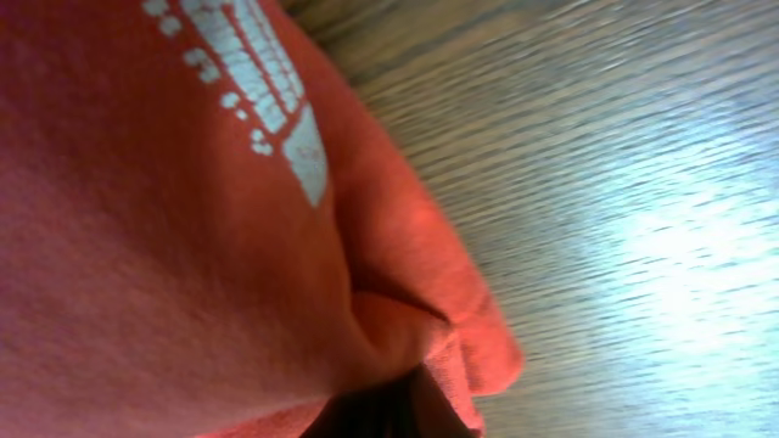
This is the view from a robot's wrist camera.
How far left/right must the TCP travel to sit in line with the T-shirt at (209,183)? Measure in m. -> Left: 0.039 meters.
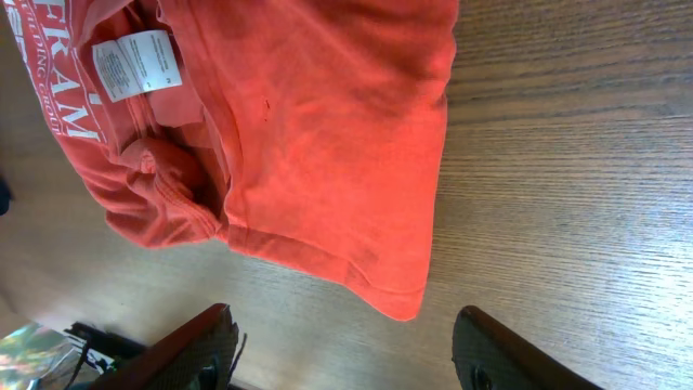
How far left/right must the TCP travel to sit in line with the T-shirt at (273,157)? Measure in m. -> Left: 0.042 meters.
